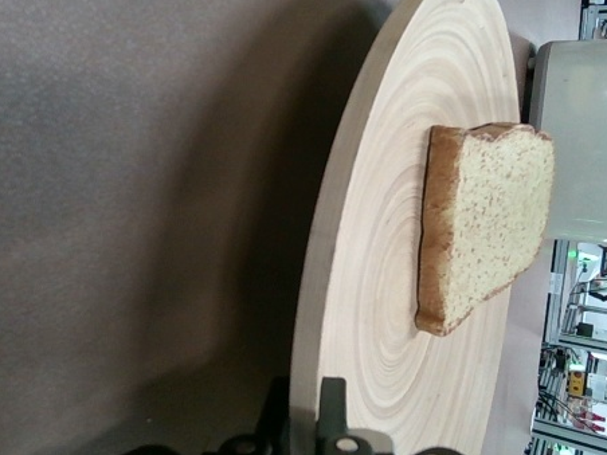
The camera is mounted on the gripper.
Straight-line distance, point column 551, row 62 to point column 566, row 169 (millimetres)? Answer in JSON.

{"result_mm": 131}

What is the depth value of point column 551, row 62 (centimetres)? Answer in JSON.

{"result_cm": 60.7}

